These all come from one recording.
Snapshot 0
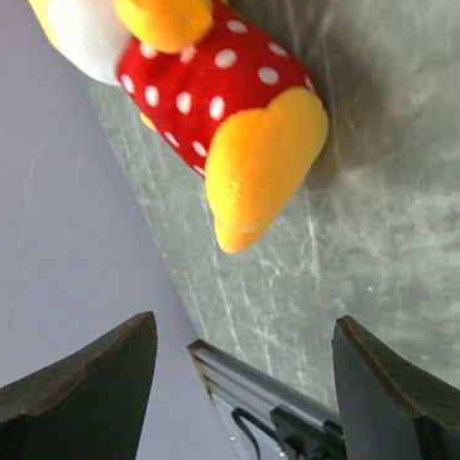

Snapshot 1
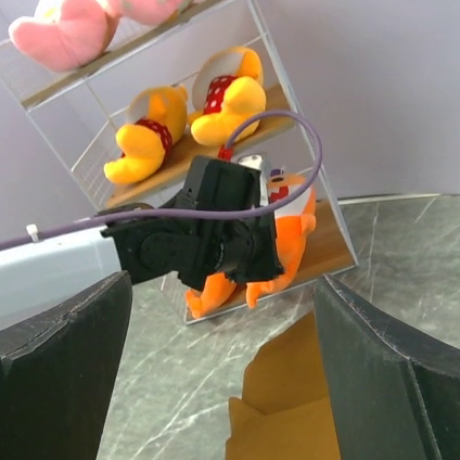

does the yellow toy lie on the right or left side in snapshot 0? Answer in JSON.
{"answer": "left"}
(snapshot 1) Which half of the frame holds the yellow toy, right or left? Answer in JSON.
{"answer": "left"}
